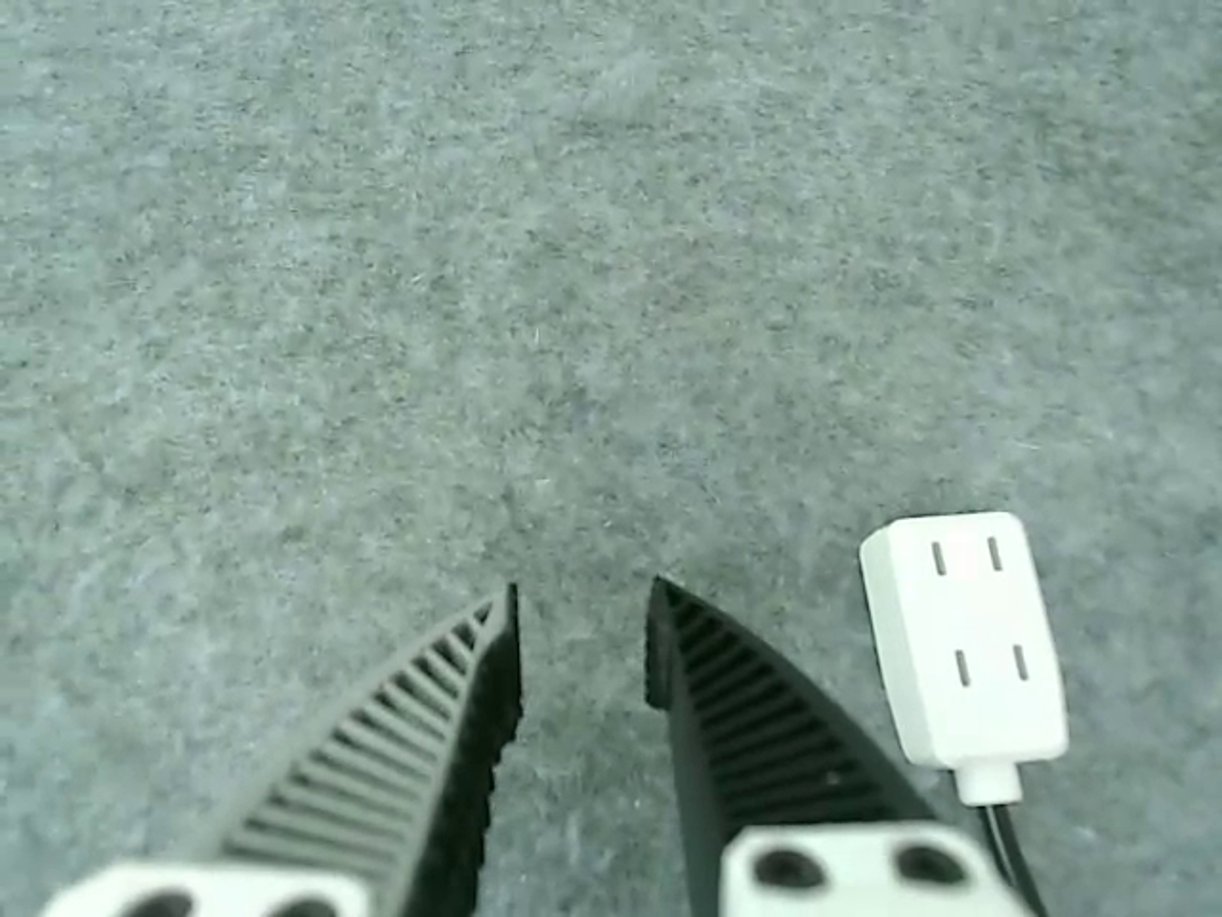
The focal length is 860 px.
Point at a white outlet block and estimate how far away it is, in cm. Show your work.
Position in the image: (959, 640)
Edge pixels: (934, 516), (1002, 800)
Span in pixels = √((1002 − 934)² + (800 − 516)²) = 292 px
Physical span ≈ 5.6 cm
Distance from the camera = focal length × physical span ÷ span in pixels = 860 × 5.6 ÷ 292 = 16.5 cm
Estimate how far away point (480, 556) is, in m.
0.192
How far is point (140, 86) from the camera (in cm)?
24.7
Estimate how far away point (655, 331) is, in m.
0.221
